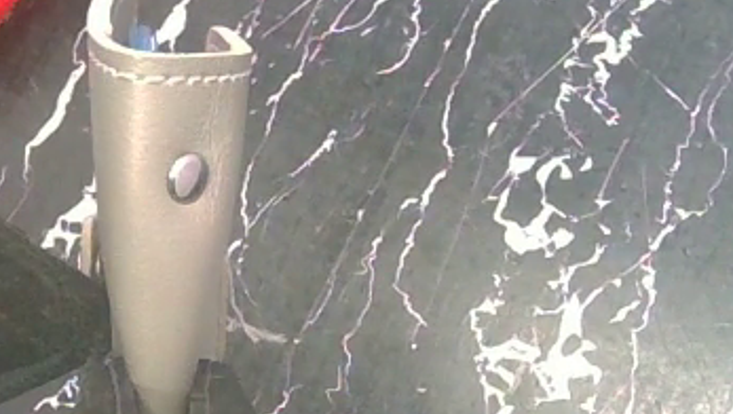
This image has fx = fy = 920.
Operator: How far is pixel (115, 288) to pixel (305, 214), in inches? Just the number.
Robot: 10.9
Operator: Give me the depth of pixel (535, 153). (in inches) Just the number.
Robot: 15.2
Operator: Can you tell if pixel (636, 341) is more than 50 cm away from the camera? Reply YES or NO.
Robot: NO
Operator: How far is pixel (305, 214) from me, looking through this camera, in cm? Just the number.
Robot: 39.5
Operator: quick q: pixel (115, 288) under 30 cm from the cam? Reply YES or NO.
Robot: YES
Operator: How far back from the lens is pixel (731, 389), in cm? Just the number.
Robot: 34.9
